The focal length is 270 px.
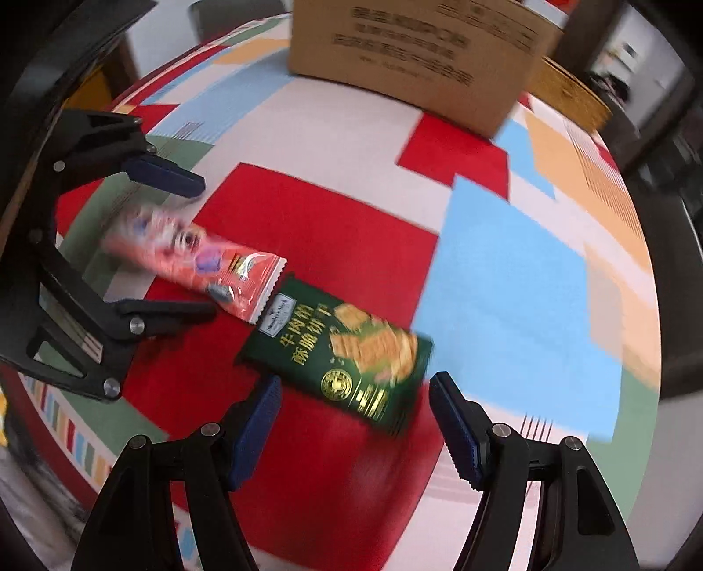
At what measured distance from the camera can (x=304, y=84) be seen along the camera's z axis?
215 mm

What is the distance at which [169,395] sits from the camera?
0.116 m

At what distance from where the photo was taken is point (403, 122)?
20.5cm

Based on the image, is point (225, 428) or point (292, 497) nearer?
point (225, 428)

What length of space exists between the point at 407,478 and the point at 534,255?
7.06 inches

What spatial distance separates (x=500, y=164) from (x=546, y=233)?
78 millimetres

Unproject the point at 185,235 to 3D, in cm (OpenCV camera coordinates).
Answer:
(-9.6, -3.8, 12.9)

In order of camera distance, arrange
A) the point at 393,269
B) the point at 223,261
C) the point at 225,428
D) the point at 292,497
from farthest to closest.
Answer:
the point at 393,269 > the point at 223,261 > the point at 292,497 > the point at 225,428

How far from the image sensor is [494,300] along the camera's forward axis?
0.157 metres

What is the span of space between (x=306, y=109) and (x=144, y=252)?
0.183 metres

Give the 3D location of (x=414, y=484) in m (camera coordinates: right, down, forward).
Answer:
(0.031, 0.095, 0.116)

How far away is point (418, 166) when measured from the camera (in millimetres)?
186

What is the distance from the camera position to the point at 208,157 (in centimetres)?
16.9

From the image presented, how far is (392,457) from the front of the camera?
0.121 metres

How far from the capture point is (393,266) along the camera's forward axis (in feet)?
0.509

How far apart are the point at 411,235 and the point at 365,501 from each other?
15.6 centimetres

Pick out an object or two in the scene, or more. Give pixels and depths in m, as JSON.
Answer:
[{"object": "pink packet", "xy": [198, 268], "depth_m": 0.128}]

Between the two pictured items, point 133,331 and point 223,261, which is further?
point 223,261
